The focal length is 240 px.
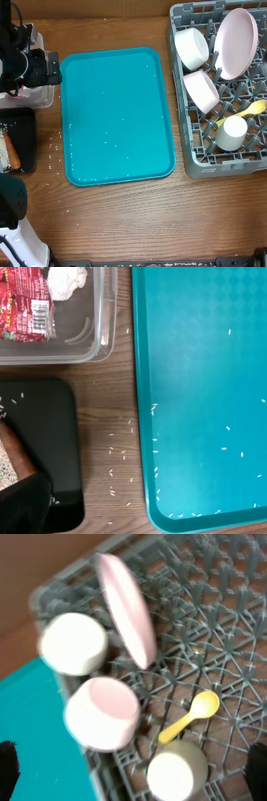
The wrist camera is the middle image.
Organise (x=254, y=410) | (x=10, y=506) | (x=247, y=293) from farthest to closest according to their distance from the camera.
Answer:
(x=254, y=410), (x=247, y=293), (x=10, y=506)

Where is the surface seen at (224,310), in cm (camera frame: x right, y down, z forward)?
(11.4, -11.4, 29.0)

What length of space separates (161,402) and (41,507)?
230 mm

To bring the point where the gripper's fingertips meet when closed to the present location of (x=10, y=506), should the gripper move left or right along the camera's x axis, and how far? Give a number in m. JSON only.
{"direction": "left", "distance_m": 0.049}

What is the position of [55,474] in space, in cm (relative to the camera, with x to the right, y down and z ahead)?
(-10.0, 9.7, 32.7)

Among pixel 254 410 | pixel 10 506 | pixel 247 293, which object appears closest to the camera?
pixel 10 506

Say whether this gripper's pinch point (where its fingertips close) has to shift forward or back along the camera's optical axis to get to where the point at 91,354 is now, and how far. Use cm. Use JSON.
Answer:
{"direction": "forward", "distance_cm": 20.0}

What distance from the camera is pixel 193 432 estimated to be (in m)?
0.321

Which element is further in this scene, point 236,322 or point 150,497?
point 150,497

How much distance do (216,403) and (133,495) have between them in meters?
0.173

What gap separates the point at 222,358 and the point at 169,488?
195 millimetres

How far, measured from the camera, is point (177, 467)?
1.084 feet

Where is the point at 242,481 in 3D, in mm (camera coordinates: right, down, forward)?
(163, 120, 340)

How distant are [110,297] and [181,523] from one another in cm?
32.1

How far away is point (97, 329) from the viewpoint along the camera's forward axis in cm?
28.8

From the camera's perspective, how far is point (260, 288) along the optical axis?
11.27 inches

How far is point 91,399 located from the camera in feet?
1.019

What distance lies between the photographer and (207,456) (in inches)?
12.95

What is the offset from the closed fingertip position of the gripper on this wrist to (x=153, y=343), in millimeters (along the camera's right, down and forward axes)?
(13, -104, 201)

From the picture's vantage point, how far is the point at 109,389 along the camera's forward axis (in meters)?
0.309

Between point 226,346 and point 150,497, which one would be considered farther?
point 150,497

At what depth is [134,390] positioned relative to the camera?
310 millimetres

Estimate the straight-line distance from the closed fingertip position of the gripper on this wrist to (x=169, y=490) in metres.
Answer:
0.263

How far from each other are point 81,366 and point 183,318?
137 millimetres

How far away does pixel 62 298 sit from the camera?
0.267 meters

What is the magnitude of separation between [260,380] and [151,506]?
0.231 metres

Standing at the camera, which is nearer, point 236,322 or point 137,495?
point 236,322
